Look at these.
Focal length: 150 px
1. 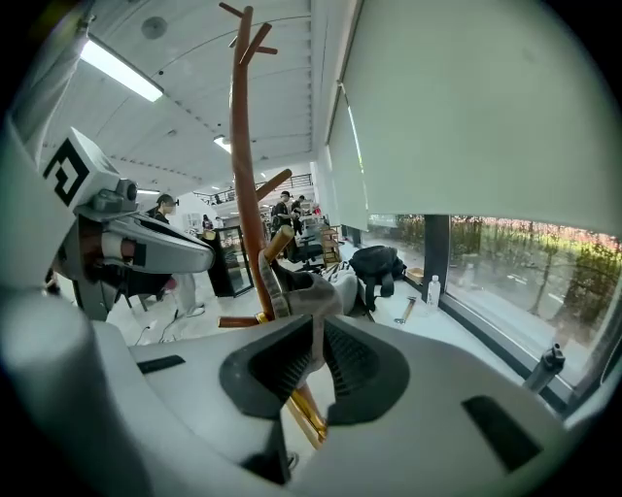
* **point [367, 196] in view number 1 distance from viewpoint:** 5 ft
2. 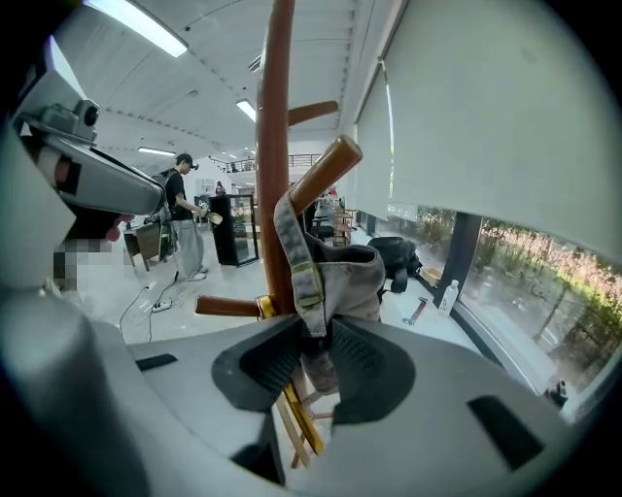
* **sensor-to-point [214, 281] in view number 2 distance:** 6 ft
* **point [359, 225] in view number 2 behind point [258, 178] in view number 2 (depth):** 9 ft
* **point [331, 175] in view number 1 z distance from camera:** 10 ft
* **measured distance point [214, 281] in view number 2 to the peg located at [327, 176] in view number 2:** 7 ft
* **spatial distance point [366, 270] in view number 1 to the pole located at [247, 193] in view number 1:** 3 ft
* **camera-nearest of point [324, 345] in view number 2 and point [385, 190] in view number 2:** point [324, 345] in view number 2
